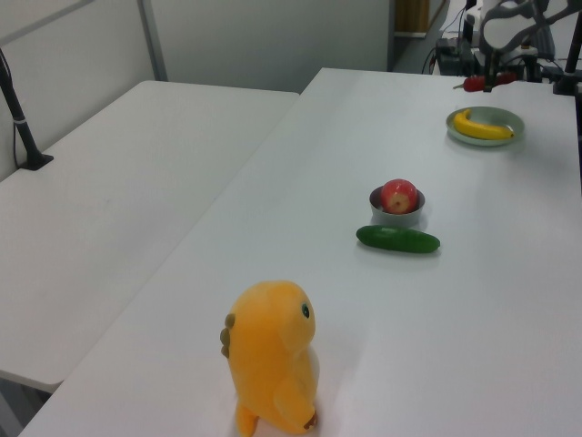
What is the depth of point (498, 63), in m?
1.430
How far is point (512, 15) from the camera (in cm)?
115.8
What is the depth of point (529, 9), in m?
1.120
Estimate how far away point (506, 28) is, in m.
1.181
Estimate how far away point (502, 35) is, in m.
1.195
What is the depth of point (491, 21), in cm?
120.3
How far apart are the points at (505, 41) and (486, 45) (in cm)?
18.9
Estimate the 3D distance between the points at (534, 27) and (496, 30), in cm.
8.2
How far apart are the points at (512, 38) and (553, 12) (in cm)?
11.1
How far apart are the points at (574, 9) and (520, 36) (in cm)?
13.0
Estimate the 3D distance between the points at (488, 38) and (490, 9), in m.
0.114
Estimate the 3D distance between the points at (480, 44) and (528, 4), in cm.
28.4
